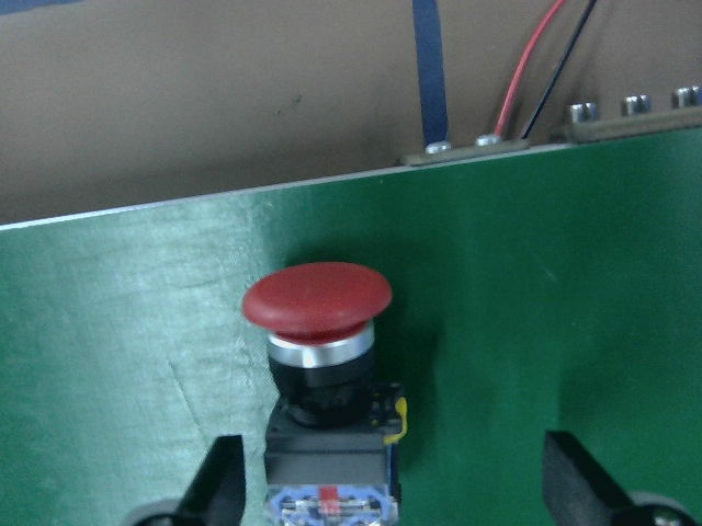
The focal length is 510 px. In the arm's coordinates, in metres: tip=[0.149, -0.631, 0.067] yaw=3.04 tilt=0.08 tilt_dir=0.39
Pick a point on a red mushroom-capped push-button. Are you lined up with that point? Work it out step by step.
Red mushroom-capped push-button: at (310, 304)
Where the gripper would land: (390, 446)
Gap right in the image ≈ -0.020 m
Gap up in the image ≈ 0.051 m
Image right, in the arm's axes = (cos(yaw), sin(yaw)) = (cos(3.04), sin(3.04)) = (-0.995, 0.101)
Image up, in the arm's axes = (-sin(yaw), cos(yaw)) = (-0.101, -0.995)
Move = gap right × image right + gap up × image up = -0.020 × (-0.995, 0.101) + 0.051 × (-0.101, -0.995) = (0.015, -0.053) m
Goal = tip + move = (0.149, -0.631) + (0.015, -0.053) = (0.164, -0.684) m
Distance to move = √(0.015² + (-0.053)²) = 0.055 m
Lined up (within 0.02 m)? 0.055 ≥ 0.02, so no
